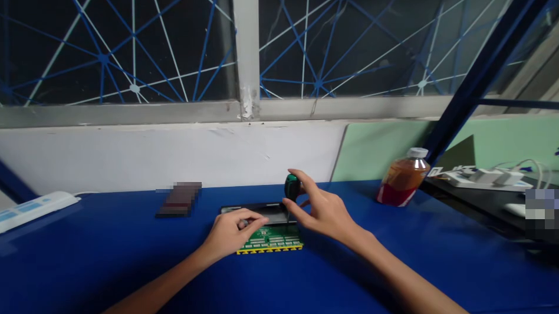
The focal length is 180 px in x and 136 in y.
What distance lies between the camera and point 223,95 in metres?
0.482

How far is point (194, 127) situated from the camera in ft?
1.380

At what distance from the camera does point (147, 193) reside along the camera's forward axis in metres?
0.447

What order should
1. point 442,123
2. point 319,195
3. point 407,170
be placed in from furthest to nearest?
point 442,123
point 407,170
point 319,195

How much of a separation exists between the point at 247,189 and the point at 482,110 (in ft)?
2.542

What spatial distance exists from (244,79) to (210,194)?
15.60 inches

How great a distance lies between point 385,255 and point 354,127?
37.6 cm

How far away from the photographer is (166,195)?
0.441 m

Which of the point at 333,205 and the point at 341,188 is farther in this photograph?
the point at 341,188

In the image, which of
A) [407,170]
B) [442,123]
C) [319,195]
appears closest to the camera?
[319,195]

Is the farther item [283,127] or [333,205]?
[283,127]

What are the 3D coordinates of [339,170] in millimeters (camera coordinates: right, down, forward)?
(173, 56, 573)

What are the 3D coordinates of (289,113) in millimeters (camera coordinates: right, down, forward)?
(25, -168, 564)

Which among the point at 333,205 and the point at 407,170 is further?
the point at 407,170

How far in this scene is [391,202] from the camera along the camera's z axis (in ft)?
1.501

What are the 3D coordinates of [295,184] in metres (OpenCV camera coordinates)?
(0.024, 0.057, 0.289)

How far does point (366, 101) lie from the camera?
0.600 meters

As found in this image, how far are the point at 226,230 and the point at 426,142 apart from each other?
1.975 ft

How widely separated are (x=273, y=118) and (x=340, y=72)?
23.0 centimetres

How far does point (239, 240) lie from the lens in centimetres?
25.9

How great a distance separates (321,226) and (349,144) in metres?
0.349

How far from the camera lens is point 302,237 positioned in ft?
1.090

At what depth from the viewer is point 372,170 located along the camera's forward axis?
1.917 ft
